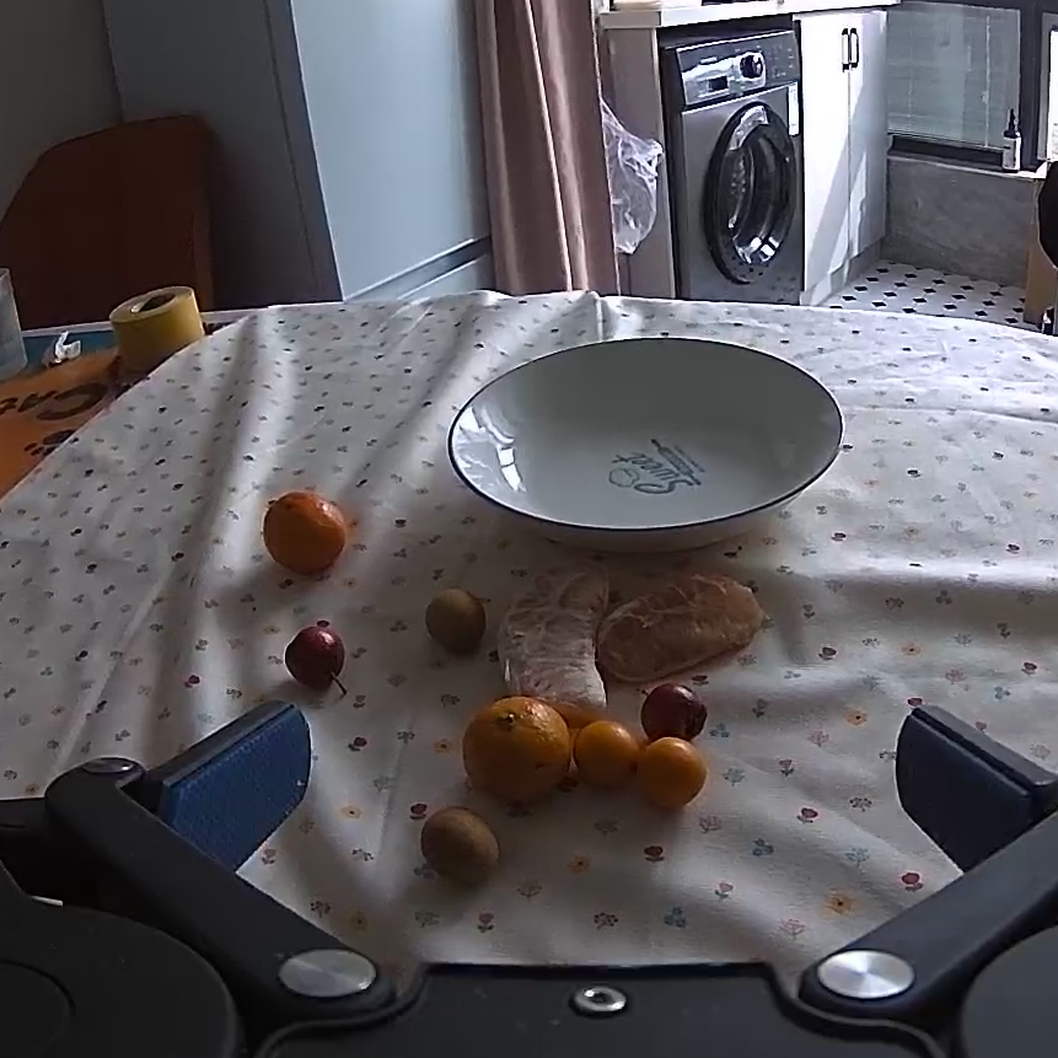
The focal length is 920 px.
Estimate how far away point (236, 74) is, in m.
1.149
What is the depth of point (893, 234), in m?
2.906
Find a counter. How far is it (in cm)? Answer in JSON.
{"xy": [967, 467], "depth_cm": 48.5}
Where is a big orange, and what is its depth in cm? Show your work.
Position in the image: (519, 750)
Edge pixels: (463, 750), (572, 750)
Apparent size = 572 - 463 = 109 px
Actual size: about 3.9 cm
Depth = focal length * actual size / apparent size = 920 * 3.9 / 109 = 32.9 cm
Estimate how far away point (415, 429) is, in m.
0.564
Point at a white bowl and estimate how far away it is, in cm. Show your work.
Position in the image: (644, 445)
Edge pixels: (446, 443), (841, 443)
Apparent size = 841 - 446 = 395 px
Actual size: about 20.5 cm
Depth = focal length * actual size / apparent size = 920 * 20.5 / 395 = 47.7 cm
